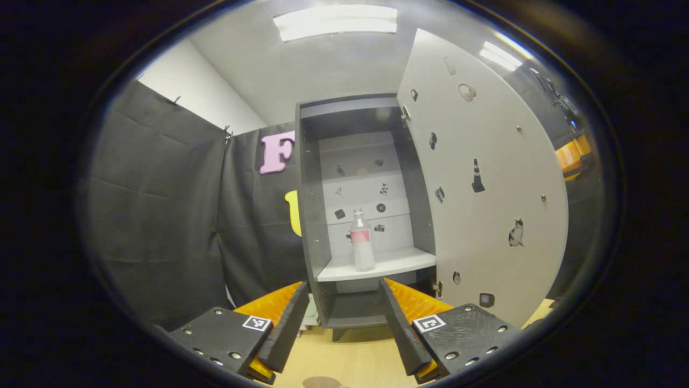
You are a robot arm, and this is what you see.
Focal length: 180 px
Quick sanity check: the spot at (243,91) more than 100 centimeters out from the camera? yes
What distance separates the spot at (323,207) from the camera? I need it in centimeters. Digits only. 72.8
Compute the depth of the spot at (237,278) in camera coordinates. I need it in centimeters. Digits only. 84.3
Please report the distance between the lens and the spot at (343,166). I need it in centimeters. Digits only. 79.4
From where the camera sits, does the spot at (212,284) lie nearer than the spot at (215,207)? yes
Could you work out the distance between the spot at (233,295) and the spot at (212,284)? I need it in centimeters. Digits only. 20.6
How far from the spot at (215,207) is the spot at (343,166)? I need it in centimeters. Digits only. 92.6
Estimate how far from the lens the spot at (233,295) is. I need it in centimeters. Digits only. 80.8
